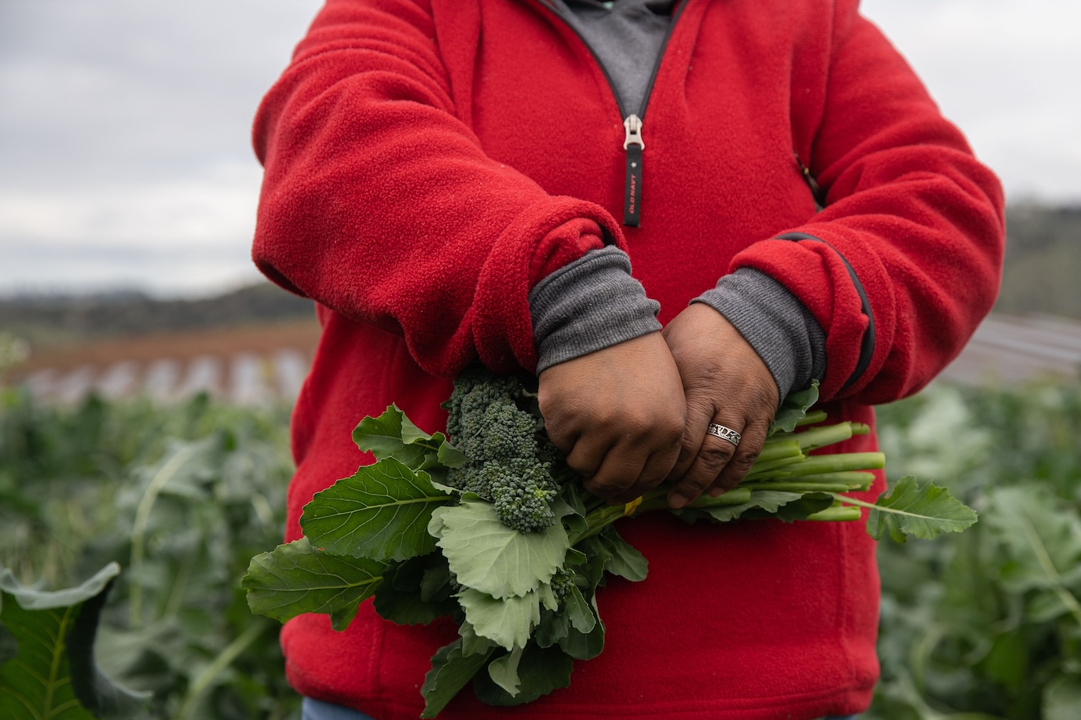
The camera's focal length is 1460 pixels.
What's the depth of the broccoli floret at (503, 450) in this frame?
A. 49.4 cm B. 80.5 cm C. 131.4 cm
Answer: B. 80.5 cm
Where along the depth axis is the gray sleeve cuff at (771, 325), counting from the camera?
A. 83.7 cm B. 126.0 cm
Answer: A. 83.7 cm
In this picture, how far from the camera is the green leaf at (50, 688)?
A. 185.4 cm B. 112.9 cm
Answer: B. 112.9 cm
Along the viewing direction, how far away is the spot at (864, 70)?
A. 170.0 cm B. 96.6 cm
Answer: B. 96.6 cm
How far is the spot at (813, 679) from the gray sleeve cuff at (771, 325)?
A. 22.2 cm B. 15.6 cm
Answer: A. 22.2 cm
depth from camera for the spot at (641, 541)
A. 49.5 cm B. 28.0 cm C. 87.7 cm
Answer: C. 87.7 cm
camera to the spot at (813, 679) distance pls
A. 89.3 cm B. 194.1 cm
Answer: A. 89.3 cm
